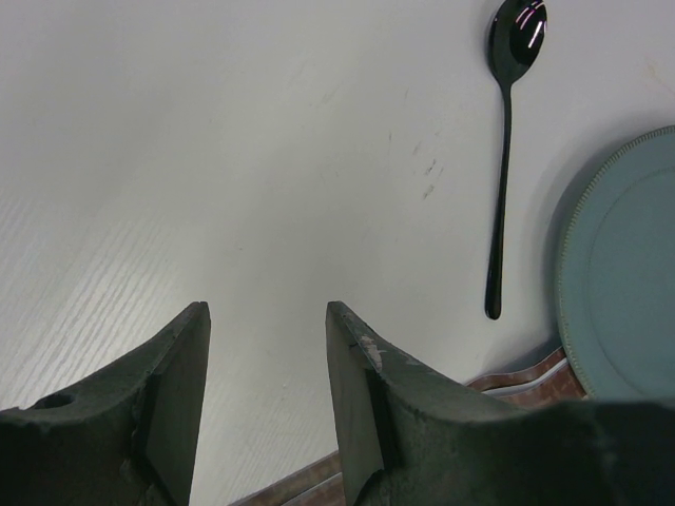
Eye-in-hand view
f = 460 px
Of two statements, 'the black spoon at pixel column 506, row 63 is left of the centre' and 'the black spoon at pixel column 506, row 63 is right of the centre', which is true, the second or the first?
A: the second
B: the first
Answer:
A
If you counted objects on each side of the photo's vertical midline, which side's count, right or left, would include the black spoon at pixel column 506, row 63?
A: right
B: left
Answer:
A
